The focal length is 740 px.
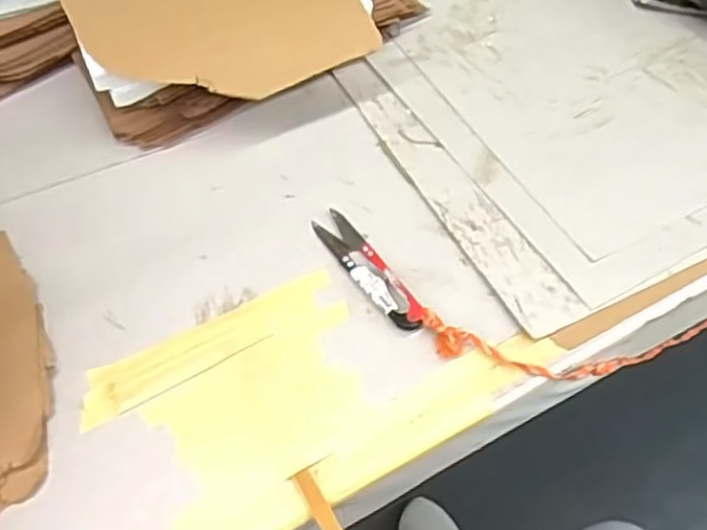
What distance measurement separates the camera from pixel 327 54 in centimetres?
51.5

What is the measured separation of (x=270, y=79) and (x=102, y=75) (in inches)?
4.44

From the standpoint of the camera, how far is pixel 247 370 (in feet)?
1.407

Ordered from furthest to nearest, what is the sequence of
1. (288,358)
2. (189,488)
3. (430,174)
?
(430,174)
(288,358)
(189,488)

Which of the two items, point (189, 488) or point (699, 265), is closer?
point (189, 488)

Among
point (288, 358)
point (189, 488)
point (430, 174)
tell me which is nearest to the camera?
point (189, 488)

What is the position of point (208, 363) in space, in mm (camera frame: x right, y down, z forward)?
(-85, 57, 432)

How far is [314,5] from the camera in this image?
53.1cm

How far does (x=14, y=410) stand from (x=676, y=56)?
522 mm

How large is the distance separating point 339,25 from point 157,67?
5.11 inches

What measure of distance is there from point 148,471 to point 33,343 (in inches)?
4.41

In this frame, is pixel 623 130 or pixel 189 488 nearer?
pixel 189 488

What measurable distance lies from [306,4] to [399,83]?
0.295ft

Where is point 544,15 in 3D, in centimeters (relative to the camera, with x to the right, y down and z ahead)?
(15.7, -20.4, 60.1)

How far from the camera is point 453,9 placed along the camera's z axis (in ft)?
1.990

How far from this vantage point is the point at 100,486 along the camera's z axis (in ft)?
1.294

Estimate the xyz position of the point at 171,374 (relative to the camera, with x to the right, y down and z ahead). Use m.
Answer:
(-0.105, 0.064, 0.429)

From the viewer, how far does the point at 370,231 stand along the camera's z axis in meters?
0.482

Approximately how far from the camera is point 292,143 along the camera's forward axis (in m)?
0.530

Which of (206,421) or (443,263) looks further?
(443,263)

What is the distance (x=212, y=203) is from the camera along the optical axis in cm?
50.4

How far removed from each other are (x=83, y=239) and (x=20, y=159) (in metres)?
0.093

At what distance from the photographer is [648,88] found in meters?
0.547
